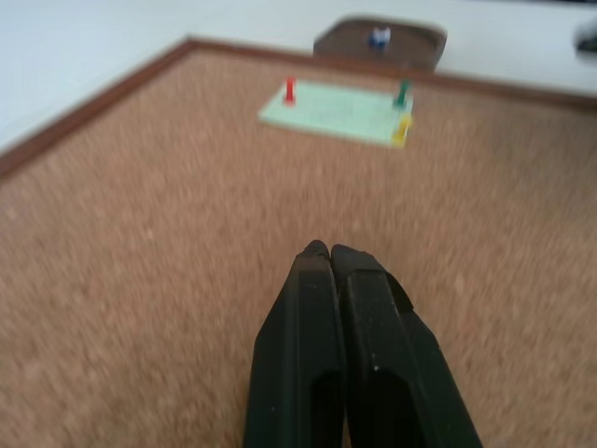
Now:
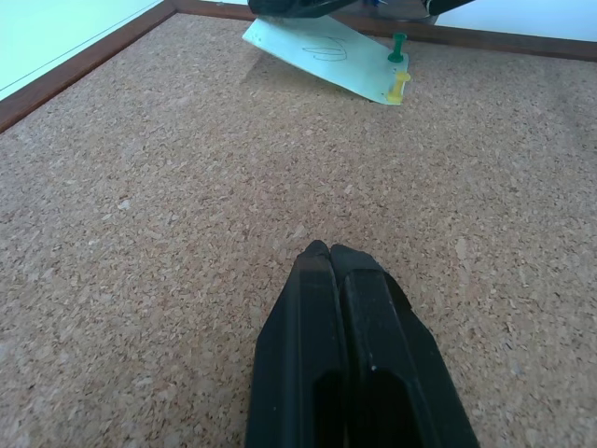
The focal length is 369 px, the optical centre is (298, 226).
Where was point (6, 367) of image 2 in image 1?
[41, 385]
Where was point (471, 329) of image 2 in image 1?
[468, 361]
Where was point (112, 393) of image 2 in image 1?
[138, 411]
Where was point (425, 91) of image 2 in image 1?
[427, 134]
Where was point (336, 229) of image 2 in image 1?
hidden
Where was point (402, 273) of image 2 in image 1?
hidden
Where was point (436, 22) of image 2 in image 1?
[435, 69]
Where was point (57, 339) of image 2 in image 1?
[86, 359]
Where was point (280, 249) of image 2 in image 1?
hidden
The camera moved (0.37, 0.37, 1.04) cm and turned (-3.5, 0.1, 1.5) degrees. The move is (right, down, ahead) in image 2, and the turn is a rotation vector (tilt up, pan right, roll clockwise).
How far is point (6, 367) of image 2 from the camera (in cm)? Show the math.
In image 1: (41, 385)
Lens distortion: too large to triangulate
Estimated depth: about 9.1 cm
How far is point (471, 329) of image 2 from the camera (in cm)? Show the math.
In image 1: (468, 361)
Lens distortion: small
Corrected for the turn = (468, 361) rotated by (3.5, -0.1, -1.5) degrees = (467, 332)
Parallax in x = 467 - 471 = -4 px, too small to triangulate
Estimated depth: about 9.4 cm
